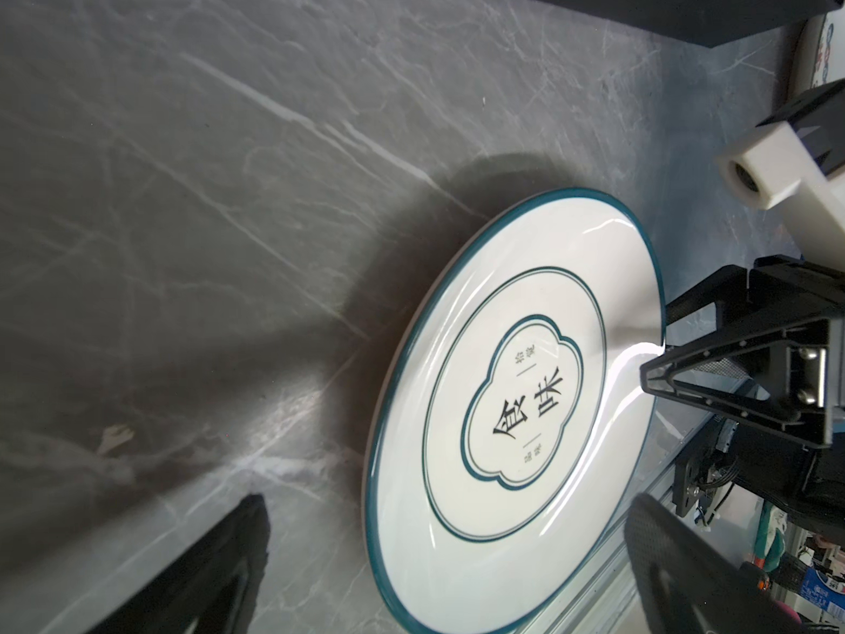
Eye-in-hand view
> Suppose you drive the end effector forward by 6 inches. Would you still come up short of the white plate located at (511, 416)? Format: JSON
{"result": false}
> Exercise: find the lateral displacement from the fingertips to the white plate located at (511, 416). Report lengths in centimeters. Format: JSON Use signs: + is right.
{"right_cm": 3}
